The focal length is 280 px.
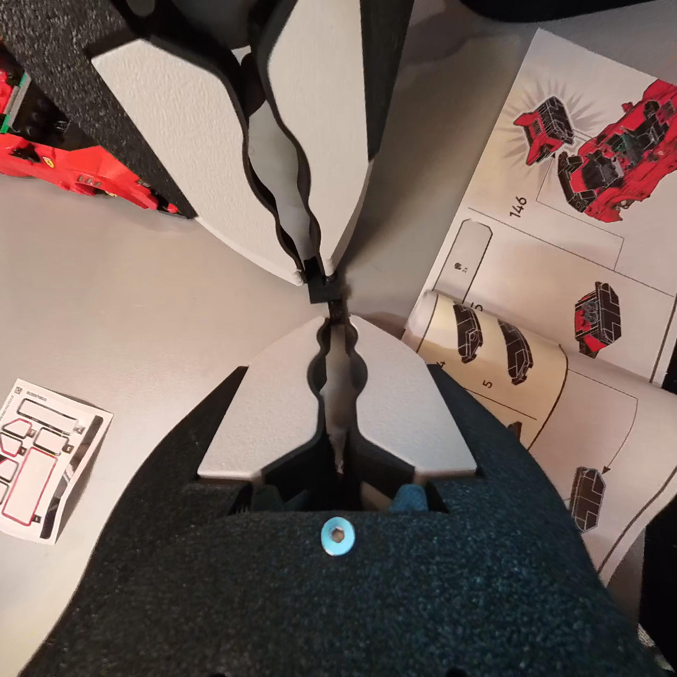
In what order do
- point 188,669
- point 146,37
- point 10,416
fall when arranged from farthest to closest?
1. point 10,416
2. point 146,37
3. point 188,669

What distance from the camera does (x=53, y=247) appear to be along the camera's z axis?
0.499ft

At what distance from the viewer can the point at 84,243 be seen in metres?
0.15

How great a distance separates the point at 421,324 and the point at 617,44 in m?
0.21

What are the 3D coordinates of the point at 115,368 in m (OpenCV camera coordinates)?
(-0.114, 0.015, 0.145)

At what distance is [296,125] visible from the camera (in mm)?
84

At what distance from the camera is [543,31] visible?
16.7 centimetres

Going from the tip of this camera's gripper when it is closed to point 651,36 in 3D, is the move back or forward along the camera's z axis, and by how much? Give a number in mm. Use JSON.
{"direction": "forward", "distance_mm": 22}

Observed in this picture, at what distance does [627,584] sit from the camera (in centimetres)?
13.3

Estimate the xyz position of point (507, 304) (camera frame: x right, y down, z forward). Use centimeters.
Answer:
(8.7, -1.7, 14.6)

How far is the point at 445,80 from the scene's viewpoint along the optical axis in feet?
0.54

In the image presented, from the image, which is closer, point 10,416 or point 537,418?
point 537,418

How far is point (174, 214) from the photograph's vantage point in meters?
0.15

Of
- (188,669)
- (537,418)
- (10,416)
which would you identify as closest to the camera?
(188,669)

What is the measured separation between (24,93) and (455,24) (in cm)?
23.4

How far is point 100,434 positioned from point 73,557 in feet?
0.19

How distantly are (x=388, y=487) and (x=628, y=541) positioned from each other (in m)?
0.14

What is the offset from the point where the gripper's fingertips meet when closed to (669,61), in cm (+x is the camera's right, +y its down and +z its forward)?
(19.3, -15.2, 2.1)

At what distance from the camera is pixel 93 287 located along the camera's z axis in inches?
5.90

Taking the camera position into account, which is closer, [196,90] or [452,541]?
[452,541]

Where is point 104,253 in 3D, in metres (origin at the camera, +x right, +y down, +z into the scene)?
(-0.125, -0.045, 0.152)

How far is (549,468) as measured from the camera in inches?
4.86

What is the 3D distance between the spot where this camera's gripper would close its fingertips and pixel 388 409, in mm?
73

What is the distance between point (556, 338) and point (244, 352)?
15.9 cm

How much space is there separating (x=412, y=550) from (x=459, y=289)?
12.7cm

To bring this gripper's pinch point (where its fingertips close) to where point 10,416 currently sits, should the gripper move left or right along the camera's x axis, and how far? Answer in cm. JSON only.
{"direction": "left", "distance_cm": 16.3}

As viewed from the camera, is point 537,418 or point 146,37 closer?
point 146,37
